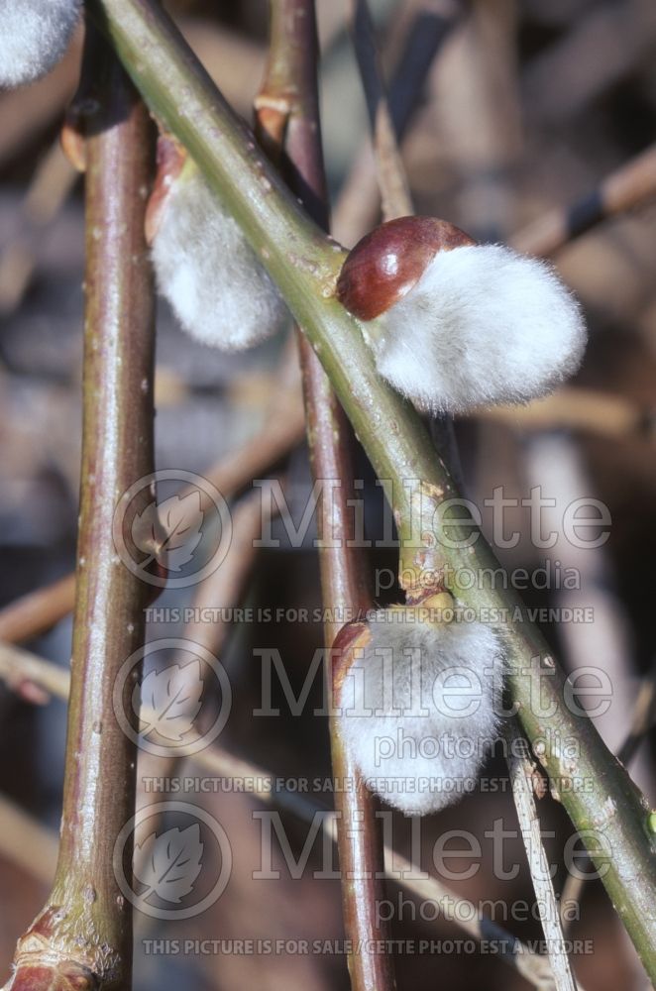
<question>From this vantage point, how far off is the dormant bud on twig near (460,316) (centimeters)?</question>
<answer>8.7 cm.</answer>
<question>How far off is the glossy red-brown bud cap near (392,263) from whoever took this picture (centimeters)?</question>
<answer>8.8 cm.</answer>
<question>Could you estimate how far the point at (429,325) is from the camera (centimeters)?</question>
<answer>8.8 cm.</answer>
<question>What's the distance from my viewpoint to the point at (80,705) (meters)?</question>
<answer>0.096 m.</answer>
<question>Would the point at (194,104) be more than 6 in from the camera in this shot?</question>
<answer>No.</answer>
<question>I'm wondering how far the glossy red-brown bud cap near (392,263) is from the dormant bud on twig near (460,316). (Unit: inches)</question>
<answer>0.2 in.</answer>
